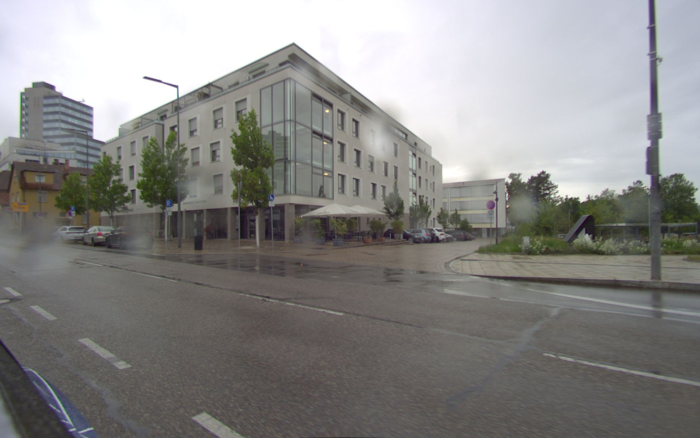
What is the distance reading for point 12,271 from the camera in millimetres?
12228

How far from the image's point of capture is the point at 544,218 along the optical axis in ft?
213

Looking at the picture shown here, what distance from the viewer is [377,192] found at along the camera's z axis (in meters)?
43.0

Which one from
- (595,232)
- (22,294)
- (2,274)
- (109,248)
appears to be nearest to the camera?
(22,294)

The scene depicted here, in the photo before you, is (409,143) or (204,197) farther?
(409,143)

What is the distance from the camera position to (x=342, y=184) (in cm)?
3587

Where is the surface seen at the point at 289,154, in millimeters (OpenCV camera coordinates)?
(-4242, -4744, 27966)

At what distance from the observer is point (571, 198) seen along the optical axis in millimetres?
57847

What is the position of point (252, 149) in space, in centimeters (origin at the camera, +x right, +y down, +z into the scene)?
(-584, -424, 2310)

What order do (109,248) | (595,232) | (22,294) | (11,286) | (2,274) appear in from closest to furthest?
(22,294) → (11,286) → (2,274) → (109,248) → (595,232)

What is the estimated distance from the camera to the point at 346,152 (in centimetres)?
3592

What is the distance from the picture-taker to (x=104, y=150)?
174 ft

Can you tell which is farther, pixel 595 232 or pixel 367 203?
pixel 367 203

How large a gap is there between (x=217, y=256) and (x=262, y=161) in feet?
24.3

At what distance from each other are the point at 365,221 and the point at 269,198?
61.2ft

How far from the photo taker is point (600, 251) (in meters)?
22.1

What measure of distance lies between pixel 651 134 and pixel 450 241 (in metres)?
39.1

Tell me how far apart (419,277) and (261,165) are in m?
14.8

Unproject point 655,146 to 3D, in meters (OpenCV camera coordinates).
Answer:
(7.56, -1.67, 8.85)

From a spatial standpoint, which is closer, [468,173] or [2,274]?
[2,274]

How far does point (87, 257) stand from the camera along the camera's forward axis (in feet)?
61.4

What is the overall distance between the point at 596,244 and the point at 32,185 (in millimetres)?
70093

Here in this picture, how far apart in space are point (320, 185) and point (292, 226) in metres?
10.5
